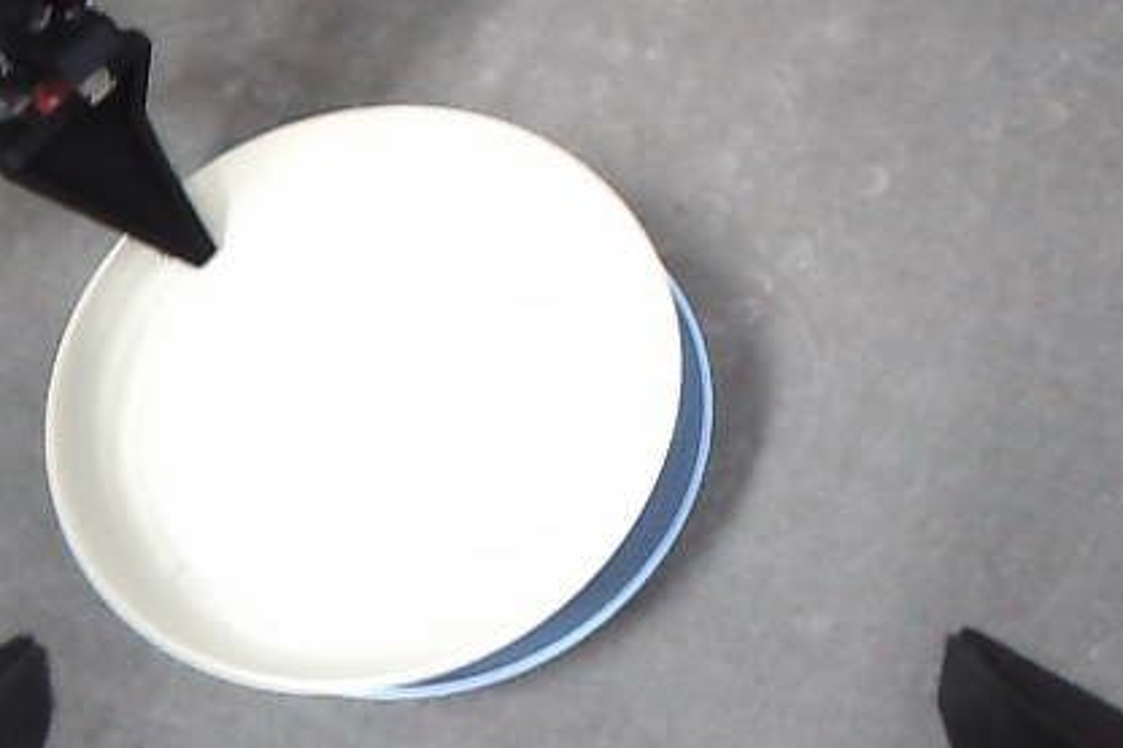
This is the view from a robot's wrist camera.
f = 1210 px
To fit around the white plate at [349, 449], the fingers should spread 19.9 cm.
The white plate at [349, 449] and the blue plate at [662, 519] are 10.8 cm apart.
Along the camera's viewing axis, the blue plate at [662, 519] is 38.2 cm out.
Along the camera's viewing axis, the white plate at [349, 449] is 41.3 cm out.
